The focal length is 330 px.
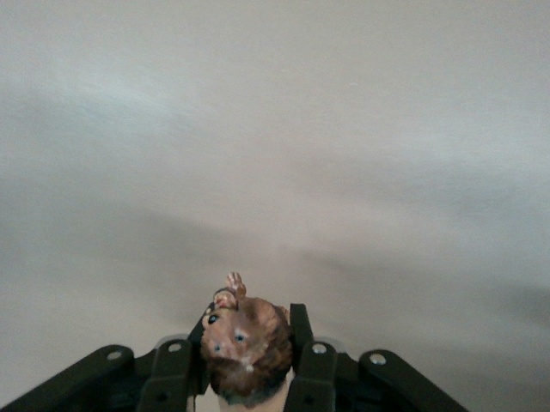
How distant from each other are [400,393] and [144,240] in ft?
0.696

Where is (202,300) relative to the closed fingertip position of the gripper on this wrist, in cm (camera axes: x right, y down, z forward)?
(-4.9, 0.9, 9.6)

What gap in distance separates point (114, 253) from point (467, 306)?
0.901 ft

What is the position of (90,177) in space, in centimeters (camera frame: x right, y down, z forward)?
(-14.0, -2.4, 24.7)

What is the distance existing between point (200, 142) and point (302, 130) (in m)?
0.073

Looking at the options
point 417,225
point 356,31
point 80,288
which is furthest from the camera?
point 80,288

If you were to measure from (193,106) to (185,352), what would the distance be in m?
0.174

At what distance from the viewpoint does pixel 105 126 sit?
0.788ft

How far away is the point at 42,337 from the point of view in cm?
27.1

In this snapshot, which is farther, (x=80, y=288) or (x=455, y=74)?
(x=80, y=288)

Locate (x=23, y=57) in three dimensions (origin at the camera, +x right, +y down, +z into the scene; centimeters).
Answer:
(-17.9, -10.8, 23.4)

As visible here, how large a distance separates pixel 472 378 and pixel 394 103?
22.5 cm

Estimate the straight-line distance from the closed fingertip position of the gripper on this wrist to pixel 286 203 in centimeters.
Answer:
10.6

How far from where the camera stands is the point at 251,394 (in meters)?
0.110

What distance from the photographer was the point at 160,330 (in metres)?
0.266

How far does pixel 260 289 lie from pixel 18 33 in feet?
0.821

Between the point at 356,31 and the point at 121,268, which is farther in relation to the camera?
the point at 121,268

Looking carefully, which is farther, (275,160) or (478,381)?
(478,381)

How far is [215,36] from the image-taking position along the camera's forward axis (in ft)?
0.742

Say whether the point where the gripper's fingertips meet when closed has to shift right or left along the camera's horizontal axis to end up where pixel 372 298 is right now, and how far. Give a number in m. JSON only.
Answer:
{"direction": "right", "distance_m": 0.083}

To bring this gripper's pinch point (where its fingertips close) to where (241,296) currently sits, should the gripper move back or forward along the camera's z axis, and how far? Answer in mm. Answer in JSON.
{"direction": "back", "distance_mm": 41}

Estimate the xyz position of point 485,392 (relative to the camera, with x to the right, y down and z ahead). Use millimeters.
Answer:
(167, 148, 266)

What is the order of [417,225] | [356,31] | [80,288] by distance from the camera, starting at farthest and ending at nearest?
[80,288]
[417,225]
[356,31]

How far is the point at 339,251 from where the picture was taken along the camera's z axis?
0.817ft

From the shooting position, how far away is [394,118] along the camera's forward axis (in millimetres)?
231

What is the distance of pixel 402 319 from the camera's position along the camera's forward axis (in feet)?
0.841

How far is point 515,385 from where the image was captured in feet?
0.867
